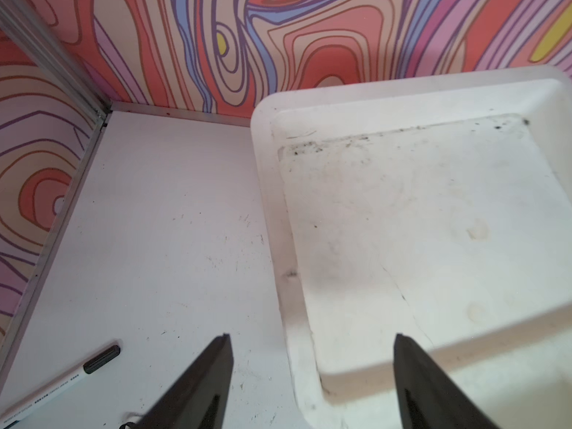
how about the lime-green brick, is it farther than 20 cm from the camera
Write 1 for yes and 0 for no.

no lime-green brick visible

